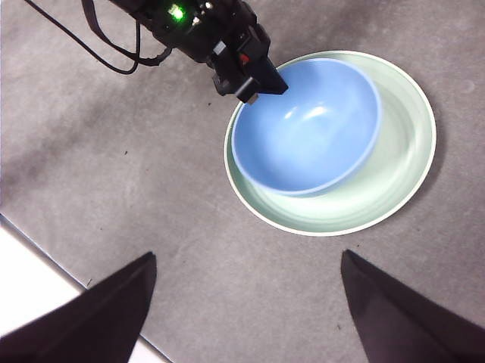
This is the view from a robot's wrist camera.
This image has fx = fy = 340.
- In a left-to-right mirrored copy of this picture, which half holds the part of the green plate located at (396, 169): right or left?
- left
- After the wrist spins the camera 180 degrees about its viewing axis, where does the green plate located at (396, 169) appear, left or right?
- left
